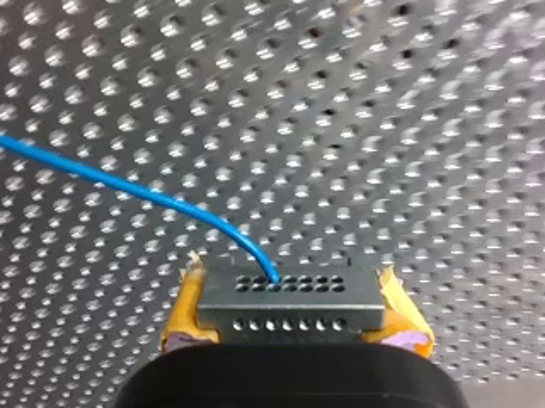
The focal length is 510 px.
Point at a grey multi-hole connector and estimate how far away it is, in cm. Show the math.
Location: (321, 306)
Opposite edges: (200, 303), (382, 303)
Apparent size = 382 - 200 = 182 px
True size ≈ 4.0 cm
Depth = focal length * true size / apparent size = 510 * 4.0 / 182 = 11.2 cm
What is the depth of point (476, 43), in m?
0.230
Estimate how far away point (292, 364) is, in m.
0.080
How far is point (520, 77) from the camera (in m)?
0.239
